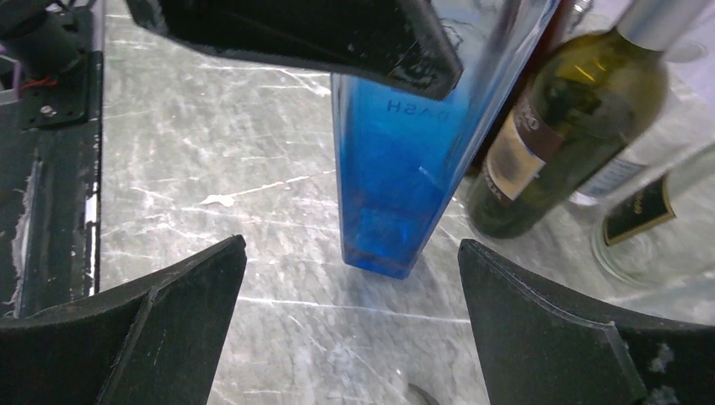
Position of the bottle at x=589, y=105 w.r.t. the fingertips, camera axes x right, y down, z forward, in inches.
=> [5.4, -2.9, 2.4]
